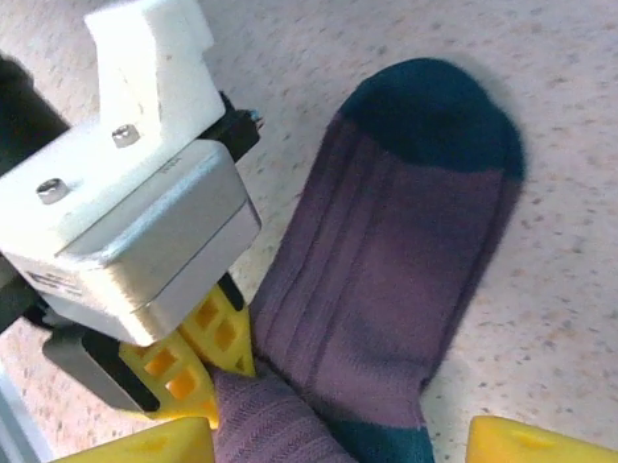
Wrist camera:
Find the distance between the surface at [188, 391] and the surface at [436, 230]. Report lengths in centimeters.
11.4 cm

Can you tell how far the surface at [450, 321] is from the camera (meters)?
0.198 m

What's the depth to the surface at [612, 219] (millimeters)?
185 mm

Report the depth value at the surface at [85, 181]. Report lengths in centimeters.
10.5 cm

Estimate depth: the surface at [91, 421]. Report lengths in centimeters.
25.3 cm

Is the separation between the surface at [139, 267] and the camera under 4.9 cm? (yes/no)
No

